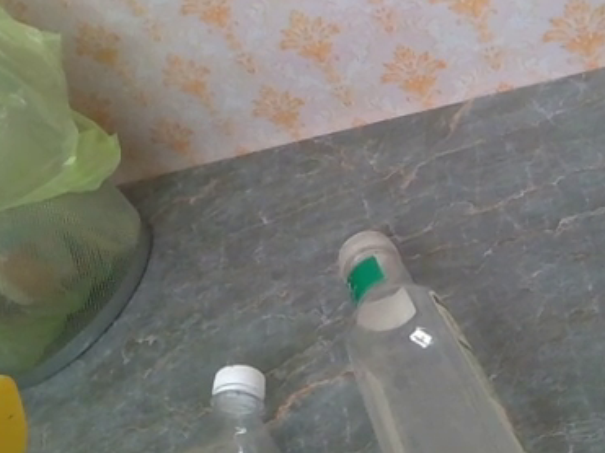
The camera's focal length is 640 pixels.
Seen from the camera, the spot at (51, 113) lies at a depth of 501 mm.
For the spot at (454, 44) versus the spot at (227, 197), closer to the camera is the spot at (454, 44).
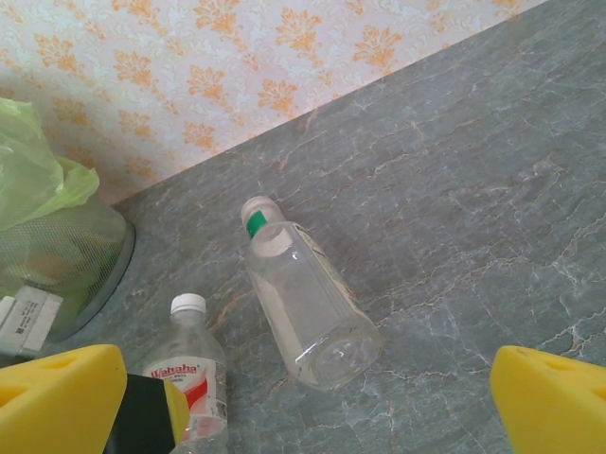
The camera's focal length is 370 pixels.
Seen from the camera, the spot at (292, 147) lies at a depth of 479 mm.
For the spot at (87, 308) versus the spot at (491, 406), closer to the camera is the spot at (491, 406).
